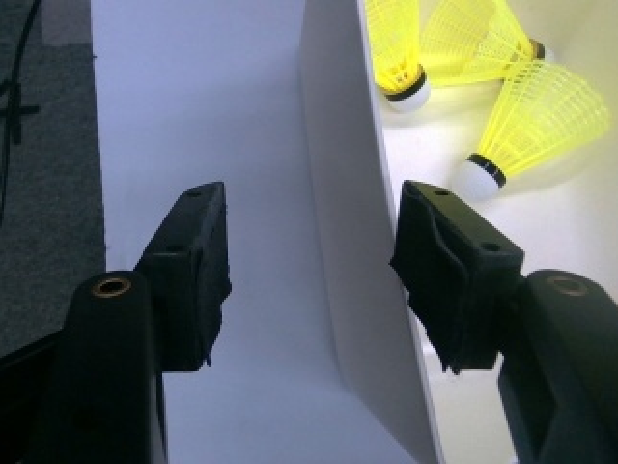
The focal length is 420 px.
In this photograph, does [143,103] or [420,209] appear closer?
[420,209]

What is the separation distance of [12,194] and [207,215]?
962mm

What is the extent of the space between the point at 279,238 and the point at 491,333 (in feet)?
0.60

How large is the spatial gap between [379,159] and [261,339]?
172 mm

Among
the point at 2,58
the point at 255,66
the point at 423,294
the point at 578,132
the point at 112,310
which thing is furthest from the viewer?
the point at 2,58

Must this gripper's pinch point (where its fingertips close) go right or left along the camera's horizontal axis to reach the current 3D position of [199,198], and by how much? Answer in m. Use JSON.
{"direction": "left", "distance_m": 0.025}

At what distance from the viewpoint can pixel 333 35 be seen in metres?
0.15

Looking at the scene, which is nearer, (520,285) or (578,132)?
(520,285)

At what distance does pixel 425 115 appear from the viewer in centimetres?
27.8

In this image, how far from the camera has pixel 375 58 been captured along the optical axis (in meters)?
0.23

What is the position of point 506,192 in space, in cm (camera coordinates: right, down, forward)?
(12.7, -2.5, 27.6)

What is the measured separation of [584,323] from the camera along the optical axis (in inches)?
2.65

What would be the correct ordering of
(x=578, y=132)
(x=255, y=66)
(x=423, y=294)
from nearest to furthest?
(x=423, y=294) < (x=578, y=132) < (x=255, y=66)

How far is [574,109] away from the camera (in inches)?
9.34

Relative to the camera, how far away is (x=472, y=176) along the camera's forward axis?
24.9cm

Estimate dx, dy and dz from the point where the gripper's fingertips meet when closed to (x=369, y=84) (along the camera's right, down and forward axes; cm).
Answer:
(1.9, -3.7, 1.0)

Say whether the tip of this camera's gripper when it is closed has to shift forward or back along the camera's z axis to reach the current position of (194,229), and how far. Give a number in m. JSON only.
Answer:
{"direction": "back", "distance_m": 0.021}

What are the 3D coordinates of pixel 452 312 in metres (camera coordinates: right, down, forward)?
(0.028, 0.016, 0.084)

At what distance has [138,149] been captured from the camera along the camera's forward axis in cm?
25.5

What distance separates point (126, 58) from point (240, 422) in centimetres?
23.7

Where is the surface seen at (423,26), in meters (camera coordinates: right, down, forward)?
(0.077, -0.138, 0.285)

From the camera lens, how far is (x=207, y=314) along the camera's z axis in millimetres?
88

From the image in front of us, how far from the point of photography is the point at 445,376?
10.16 inches

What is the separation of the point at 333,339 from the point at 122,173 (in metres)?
0.16

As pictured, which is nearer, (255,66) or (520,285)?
(520,285)

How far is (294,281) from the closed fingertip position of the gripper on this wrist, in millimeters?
151
